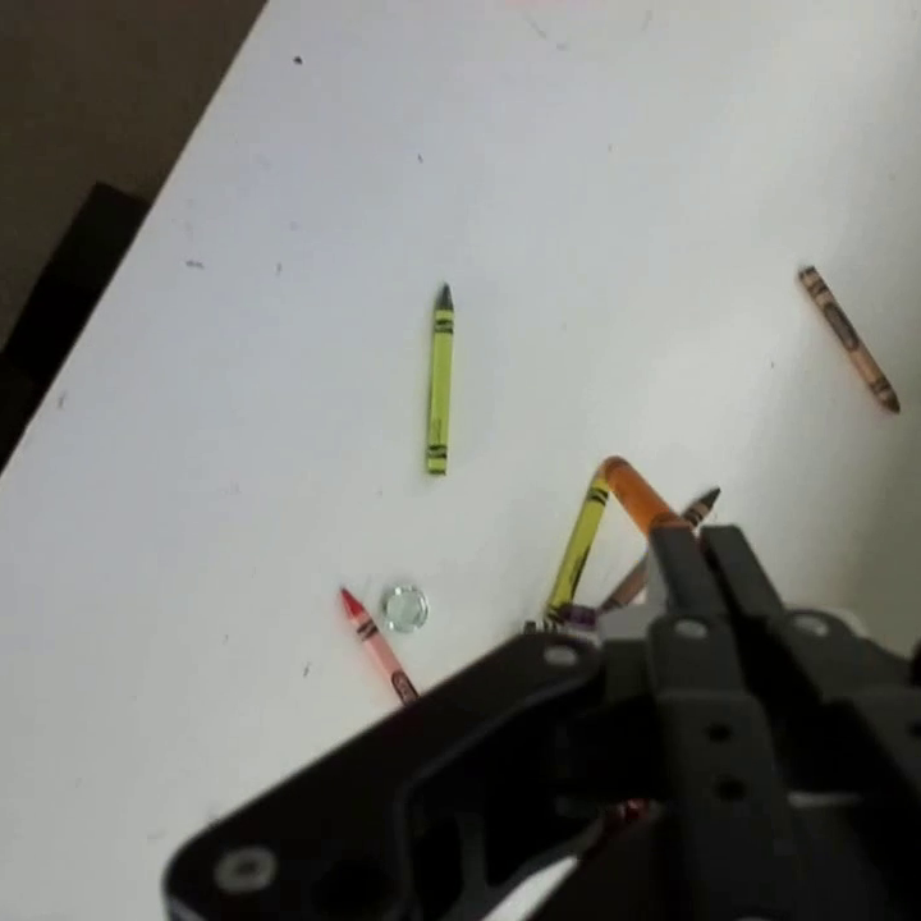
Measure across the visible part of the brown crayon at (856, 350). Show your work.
Actual span ~ 8.9 cm
Endpoints: (803, 268), (897, 412)
Span in the image = sqrt((897 - 803)**2 + (412 - 268)**2) = 172 px
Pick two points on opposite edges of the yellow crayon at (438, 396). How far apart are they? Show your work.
Actual span ~ 9.0 cm
Endpoints: (435, 474), (444, 286)
Span in the image = sqrt((444 - 435)**2 + (474 - 286)**2) = 188 px
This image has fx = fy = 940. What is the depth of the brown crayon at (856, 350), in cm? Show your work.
Depth = focal length * actual span / span in the image = 940 * 8.9 / 172 = 48.6 cm
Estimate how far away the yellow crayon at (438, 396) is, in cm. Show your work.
Depth = focal length * actual span / span in the image = 940 * 9.0 / 188 = 45.0 cm
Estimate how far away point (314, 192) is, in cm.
44.3
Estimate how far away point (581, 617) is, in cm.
42.7
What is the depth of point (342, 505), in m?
0.430
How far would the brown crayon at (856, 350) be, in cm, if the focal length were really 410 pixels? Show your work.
Depth = focal length * actual span / span in the image = 410 * 8.9 / 172 = 21.2 cm
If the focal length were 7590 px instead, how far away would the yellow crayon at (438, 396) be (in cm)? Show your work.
Depth = focal length * actual span / span in the image = 7590 * 9.0 / 188 = 363.4 cm
